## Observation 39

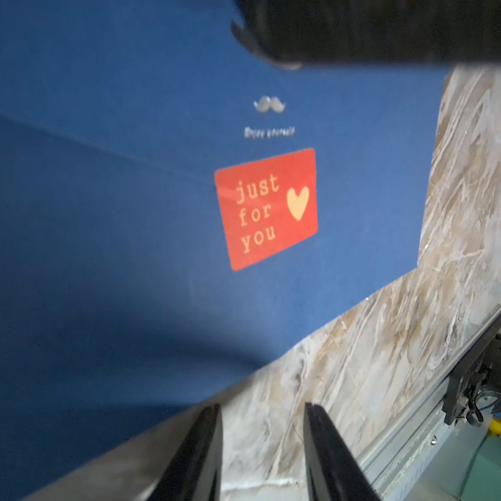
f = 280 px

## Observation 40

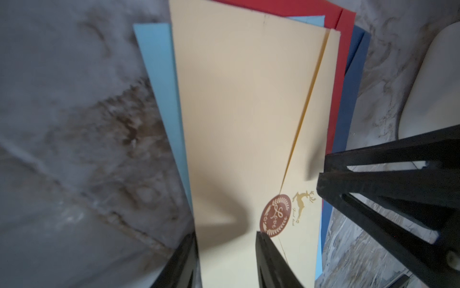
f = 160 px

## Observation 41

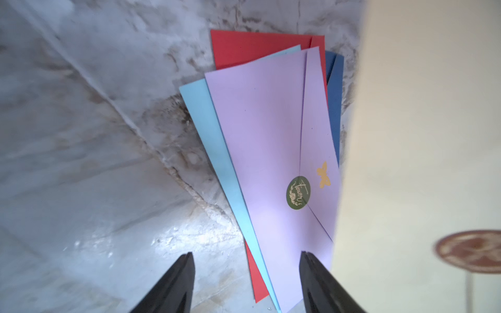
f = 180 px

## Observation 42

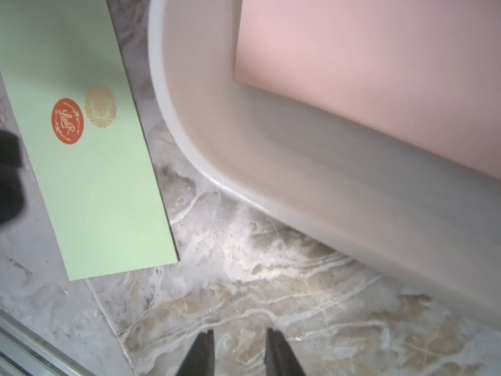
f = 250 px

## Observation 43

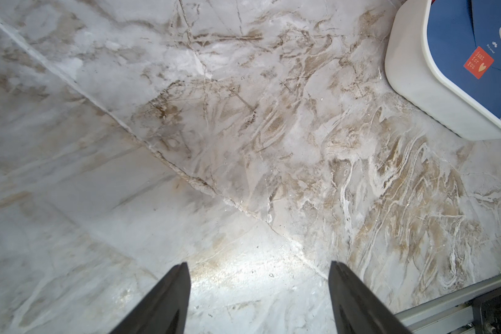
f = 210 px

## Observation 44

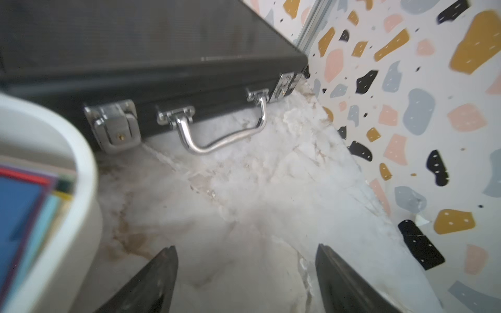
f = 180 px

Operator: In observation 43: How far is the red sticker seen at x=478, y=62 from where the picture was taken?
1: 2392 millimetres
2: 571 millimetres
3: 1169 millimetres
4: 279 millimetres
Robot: 4
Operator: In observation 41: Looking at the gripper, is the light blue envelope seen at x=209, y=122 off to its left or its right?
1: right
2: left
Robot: 2
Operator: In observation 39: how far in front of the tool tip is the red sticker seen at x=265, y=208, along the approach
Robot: 20 millimetres
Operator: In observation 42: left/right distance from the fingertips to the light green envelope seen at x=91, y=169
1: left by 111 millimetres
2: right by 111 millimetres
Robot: 1
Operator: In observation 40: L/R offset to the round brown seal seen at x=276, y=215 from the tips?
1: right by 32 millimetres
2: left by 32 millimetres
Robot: 1
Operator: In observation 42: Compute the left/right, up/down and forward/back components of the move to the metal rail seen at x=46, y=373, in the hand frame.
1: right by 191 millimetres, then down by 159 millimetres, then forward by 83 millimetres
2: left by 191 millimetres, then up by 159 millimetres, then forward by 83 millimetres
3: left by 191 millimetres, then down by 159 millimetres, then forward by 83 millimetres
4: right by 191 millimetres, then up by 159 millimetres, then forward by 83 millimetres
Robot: 3
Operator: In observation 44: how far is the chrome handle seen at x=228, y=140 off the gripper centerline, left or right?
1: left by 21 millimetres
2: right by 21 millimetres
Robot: 1
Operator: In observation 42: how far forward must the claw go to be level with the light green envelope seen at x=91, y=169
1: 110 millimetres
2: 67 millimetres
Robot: 1
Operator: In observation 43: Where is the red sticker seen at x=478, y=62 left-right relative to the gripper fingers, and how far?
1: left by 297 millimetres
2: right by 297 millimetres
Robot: 2
